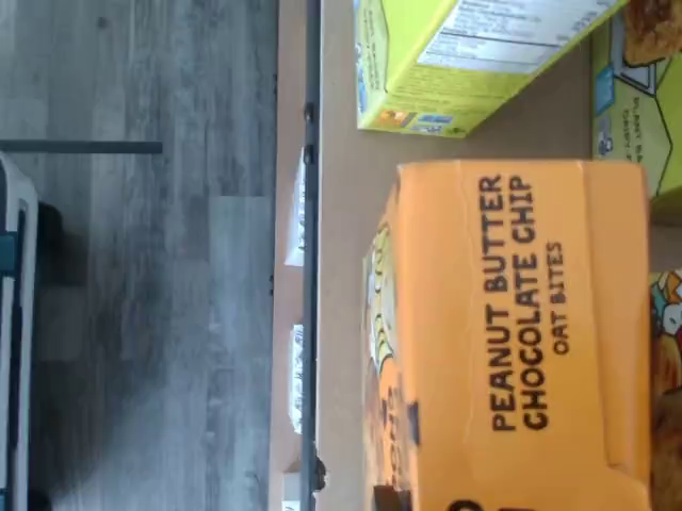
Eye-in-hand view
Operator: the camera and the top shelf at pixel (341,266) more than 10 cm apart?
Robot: yes
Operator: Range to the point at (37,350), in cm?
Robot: ~92.7 cm
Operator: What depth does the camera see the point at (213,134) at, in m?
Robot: ~1.003 m
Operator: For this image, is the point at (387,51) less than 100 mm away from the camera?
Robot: no
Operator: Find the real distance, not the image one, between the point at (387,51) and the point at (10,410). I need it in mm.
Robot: ~583 mm
